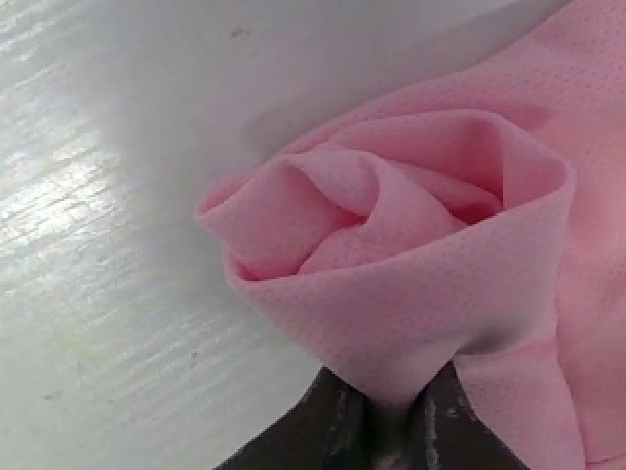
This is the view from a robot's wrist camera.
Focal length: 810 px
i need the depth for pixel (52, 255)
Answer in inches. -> 5.5 inches.
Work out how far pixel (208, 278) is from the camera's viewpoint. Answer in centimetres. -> 14.6 centimetres.
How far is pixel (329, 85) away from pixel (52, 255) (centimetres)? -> 5.3 centimetres.
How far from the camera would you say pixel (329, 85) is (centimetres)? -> 12.9 centimetres.
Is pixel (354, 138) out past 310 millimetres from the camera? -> No.
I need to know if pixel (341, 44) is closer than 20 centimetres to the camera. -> Yes.
